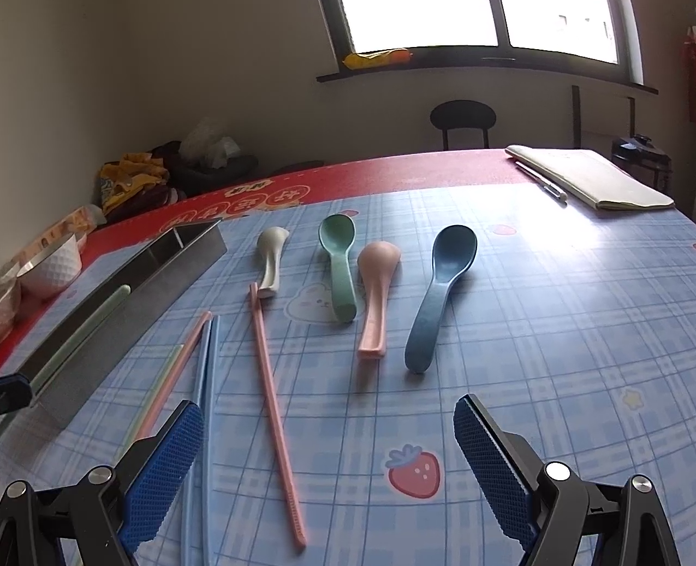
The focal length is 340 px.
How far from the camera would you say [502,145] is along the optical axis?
117.8 cm

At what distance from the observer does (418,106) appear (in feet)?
3.755

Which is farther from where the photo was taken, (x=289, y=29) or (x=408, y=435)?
(x=289, y=29)

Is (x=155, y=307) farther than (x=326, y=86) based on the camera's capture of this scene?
No

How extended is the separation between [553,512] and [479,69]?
4.572 feet

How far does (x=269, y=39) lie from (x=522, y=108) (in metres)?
1.009

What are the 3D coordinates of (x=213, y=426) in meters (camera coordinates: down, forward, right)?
(0.085, 0.177, -0.080)

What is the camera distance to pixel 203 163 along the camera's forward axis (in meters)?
1.107

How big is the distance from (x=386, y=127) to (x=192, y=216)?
0.908m

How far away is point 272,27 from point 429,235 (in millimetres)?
1227

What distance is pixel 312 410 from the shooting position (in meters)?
0.178

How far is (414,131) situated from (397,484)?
128.5 centimetres

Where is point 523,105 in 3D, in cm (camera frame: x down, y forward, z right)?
(-71.9, 107.5, 70.3)

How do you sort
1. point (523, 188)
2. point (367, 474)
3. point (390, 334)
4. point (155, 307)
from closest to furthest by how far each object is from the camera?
point (367, 474), point (390, 334), point (155, 307), point (523, 188)

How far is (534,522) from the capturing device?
0.175ft

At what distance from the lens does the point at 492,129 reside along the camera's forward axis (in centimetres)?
115.1

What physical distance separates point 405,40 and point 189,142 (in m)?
0.950

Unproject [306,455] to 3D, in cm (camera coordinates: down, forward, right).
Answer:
(8.7, 15.4, -2.0)

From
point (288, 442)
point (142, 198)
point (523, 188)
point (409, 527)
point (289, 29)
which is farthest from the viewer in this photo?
point (289, 29)

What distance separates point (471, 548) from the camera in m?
0.100

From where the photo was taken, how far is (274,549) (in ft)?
0.369

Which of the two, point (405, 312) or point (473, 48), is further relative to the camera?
point (473, 48)

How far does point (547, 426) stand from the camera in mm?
138
